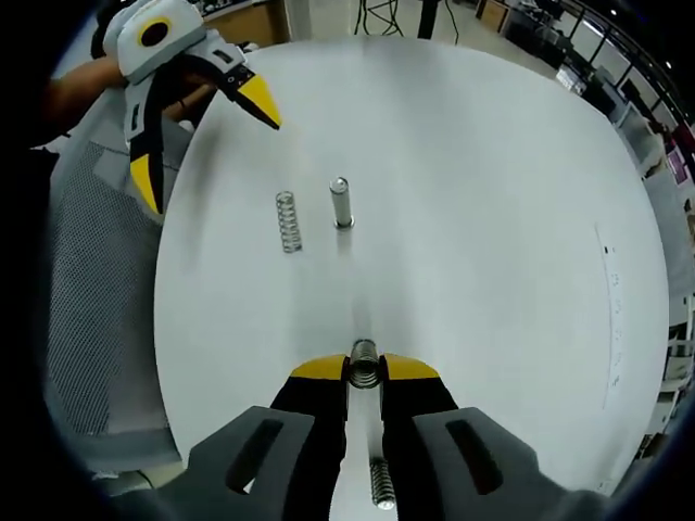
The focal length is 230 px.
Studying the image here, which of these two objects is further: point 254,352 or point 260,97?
point 254,352

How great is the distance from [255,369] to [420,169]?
23.1 centimetres

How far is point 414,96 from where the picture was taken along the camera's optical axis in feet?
0.795

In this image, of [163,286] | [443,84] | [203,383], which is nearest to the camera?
[203,383]

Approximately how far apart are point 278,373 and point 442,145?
0.878 ft

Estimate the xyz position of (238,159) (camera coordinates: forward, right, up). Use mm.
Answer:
(214, -129, 108)

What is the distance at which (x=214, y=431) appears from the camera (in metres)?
0.136

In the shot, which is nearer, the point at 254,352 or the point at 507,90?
the point at 254,352

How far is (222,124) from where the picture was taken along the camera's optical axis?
0.235 meters

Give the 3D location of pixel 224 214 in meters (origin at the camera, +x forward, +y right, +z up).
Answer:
(0.195, -0.127, 0.041)

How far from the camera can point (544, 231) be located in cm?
18.9

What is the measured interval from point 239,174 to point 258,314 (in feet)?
0.474

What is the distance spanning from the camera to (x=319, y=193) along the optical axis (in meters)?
0.198

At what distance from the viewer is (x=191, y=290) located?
0.571 feet

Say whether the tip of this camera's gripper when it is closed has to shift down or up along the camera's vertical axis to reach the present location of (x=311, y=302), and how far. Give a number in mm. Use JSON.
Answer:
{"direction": "up", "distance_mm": 27}

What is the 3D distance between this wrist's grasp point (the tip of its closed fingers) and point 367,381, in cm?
2.2

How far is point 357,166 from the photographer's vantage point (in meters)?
0.207

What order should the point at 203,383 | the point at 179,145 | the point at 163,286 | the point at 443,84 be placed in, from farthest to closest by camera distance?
1. the point at 443,84
2. the point at 179,145
3. the point at 163,286
4. the point at 203,383

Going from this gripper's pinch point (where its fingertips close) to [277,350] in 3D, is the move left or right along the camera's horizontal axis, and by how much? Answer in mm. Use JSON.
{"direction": "left", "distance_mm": 65}

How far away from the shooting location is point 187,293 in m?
0.173

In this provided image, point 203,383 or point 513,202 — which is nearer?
point 203,383

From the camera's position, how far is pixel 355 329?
16.6 cm

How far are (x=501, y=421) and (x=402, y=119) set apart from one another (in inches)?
12.97

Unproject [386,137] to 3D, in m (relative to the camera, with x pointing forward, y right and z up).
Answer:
(0.218, 0.032, 0.126)

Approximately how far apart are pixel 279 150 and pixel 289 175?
0.039 m

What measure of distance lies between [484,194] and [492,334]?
13.4cm

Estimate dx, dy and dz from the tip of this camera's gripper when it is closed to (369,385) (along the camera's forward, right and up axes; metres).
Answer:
(-0.022, 0.003, -0.004)
